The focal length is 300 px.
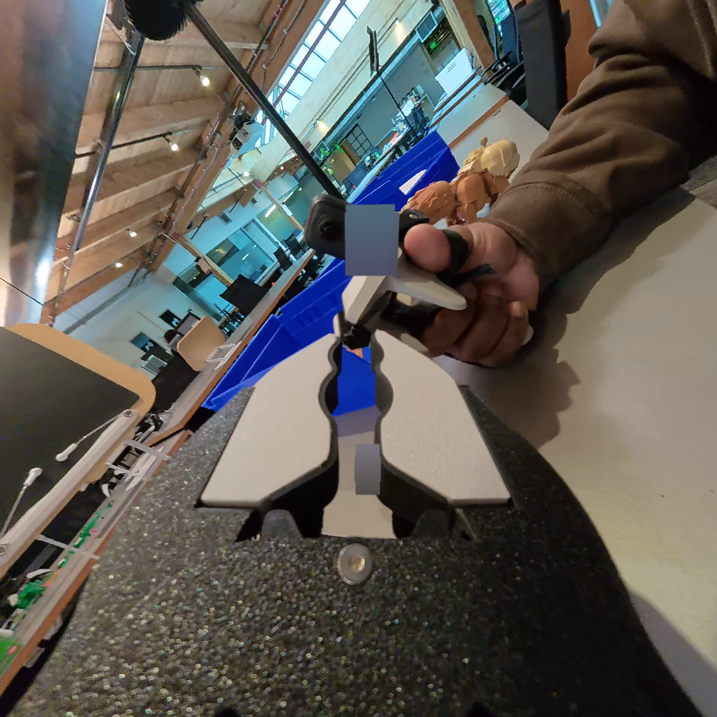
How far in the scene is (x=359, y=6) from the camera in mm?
4872

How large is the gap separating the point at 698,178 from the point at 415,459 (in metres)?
0.35

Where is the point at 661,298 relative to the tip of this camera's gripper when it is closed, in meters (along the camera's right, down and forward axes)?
(0.191, -0.028, 0.044)

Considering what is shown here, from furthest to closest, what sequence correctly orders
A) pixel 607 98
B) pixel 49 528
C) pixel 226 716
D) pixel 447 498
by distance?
pixel 49 528 > pixel 607 98 > pixel 447 498 > pixel 226 716

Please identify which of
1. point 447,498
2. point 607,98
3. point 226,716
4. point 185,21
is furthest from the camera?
point 185,21

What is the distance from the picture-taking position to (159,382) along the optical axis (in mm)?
2292

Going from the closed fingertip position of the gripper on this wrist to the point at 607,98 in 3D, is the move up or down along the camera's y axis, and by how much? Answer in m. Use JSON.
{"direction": "up", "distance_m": 0.190}

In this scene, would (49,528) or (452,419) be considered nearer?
(452,419)

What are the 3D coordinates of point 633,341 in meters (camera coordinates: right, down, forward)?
(0.167, -0.010, 0.183)

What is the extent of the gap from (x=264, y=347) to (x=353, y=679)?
0.52 m

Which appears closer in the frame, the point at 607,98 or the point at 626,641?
the point at 626,641

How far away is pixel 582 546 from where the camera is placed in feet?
0.18

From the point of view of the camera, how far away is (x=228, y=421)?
0.08m

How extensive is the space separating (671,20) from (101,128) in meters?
5.16

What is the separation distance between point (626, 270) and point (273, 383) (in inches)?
10.45

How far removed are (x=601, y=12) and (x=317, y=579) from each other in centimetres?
377.0

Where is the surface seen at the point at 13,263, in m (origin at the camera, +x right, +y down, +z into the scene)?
(-3.624, -0.998, 3.158)

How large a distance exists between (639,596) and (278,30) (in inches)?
256.57

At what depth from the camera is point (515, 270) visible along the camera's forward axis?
0.22 m

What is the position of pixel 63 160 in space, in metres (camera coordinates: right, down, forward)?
(-2.286, -1.539, 2.333)

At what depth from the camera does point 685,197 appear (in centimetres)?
22.7

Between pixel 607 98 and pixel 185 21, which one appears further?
pixel 185 21

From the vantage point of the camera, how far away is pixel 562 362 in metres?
0.21

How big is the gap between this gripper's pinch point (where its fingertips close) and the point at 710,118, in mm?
310

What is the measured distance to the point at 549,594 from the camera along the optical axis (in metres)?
0.05

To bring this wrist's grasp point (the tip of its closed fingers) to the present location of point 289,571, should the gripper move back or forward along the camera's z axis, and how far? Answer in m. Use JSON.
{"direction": "back", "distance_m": 0.096}

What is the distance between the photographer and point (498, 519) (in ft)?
0.20
